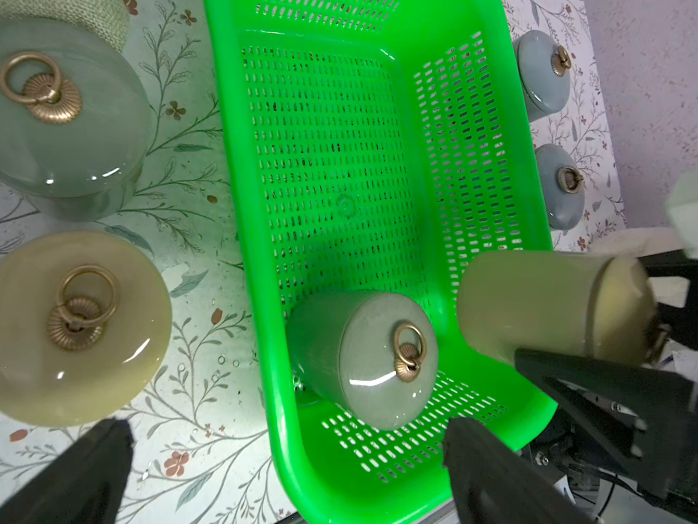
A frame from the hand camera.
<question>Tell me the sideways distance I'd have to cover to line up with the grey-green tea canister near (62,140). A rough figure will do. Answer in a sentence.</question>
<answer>The left-right offset of the grey-green tea canister near (62,140) with respect to the end effector is 102 mm left.</answer>
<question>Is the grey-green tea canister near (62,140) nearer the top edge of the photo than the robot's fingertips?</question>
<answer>Yes.</answer>
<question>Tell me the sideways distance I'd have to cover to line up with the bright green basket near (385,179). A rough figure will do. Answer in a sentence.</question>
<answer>The left-right offset of the bright green basket with respect to the end effector is 83 mm right.</answer>
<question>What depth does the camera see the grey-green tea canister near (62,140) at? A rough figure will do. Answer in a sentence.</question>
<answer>The scene depth at the grey-green tea canister near (62,140) is 151 mm.</answer>
